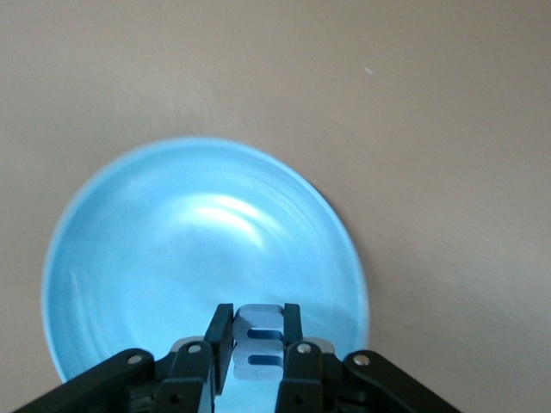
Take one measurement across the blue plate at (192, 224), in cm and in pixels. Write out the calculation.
True size ≈ 18.8 cm
Edges: (44, 265), (350, 240)
Apparent size = √((350 - 44)² + (265 - 240)²) = 307 px
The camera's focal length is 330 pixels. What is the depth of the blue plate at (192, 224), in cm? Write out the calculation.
Distance = focal length × true size / apparent size = 330 × 18.8 / 307 = 20.2 cm
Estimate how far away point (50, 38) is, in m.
0.233
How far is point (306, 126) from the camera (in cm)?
21.3
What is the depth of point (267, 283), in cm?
21.2
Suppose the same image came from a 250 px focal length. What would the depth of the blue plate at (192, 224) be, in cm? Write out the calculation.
Distance = focal length × true size / apparent size = 250 × 18.8 / 307 = 15.3 cm
